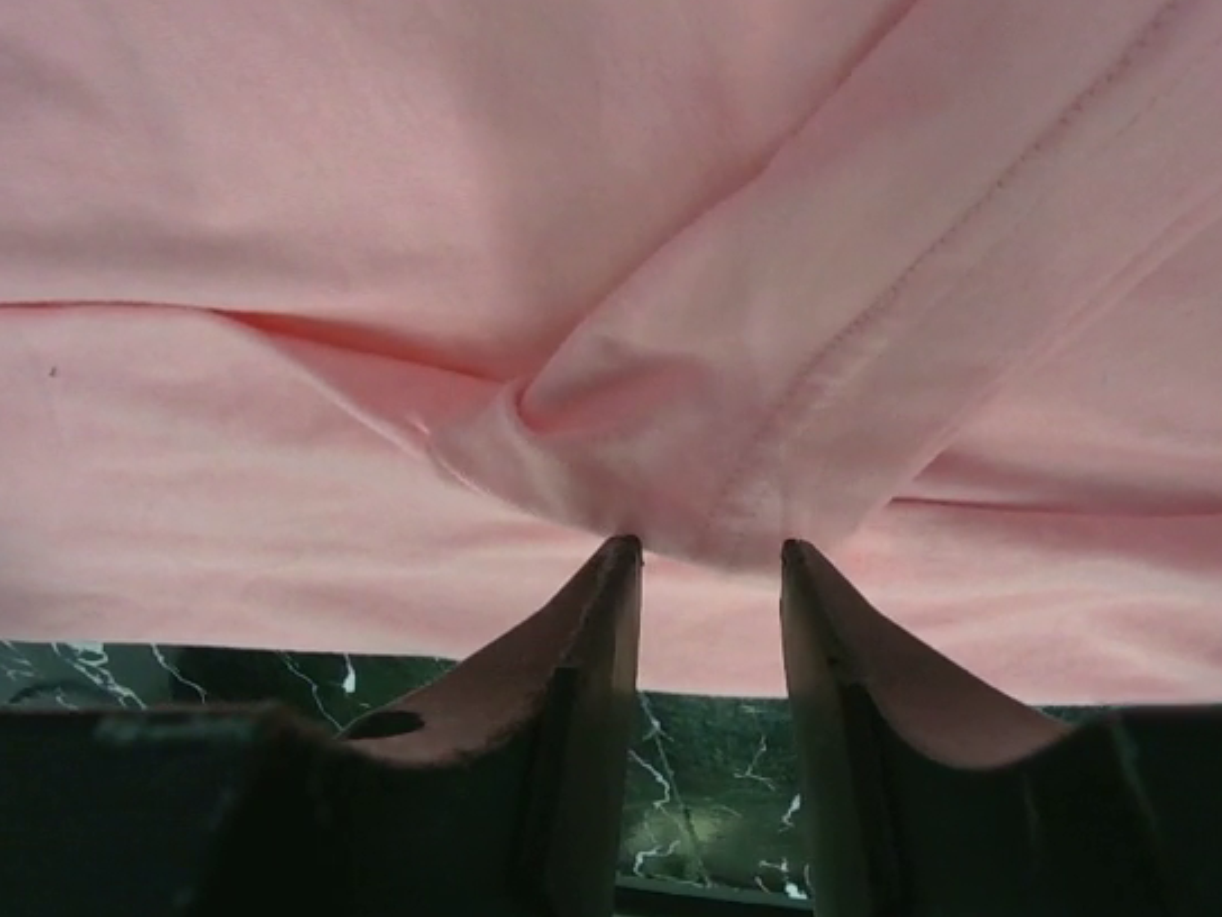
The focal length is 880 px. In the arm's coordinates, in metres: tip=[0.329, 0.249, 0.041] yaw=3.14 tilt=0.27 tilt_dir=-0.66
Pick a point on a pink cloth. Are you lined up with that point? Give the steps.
Pink cloth: at (964, 243)
Going straight down, the gripper lands at: (717, 524)
Error right in the picture ≈ 0.034 m
Error up in the picture ≈ 0.053 m
Picture right, in the arm's axes = (cos(yaw), sin(yaw)) = (cos(3.14), sin(3.14)) = (-1.000, 0.002)
Picture up, in the arm's axes = (-sin(yaw), cos(yaw)) = (-0.002, -1.000)
Move = error right × picture right + error up × picture up = 0.034 × (-1.000, 0.002) + 0.053 × (-0.002, -1.000) = (-0.034, -0.053) m
Goal = tip + move = (0.329, 0.249) + (-0.034, -0.053) = (0.295, 0.196) m
Length of the move = √((-0.034)² + (-0.053)²) = 0.063 m
Lined up (within 0.02 m)? 0.063 ≥ 0.02, so no
